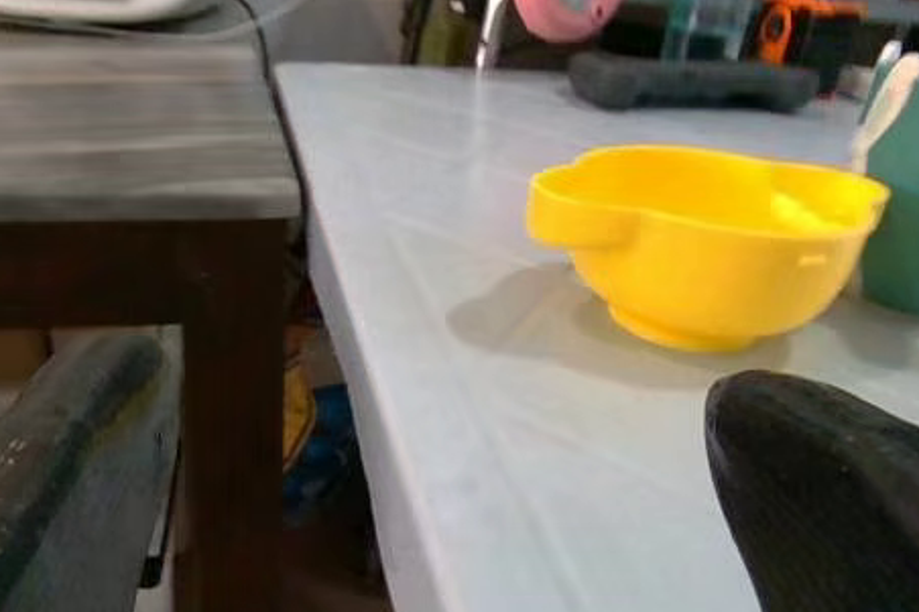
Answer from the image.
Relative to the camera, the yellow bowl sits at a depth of 26.8 centimeters.
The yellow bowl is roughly 11.1 centimeters across.
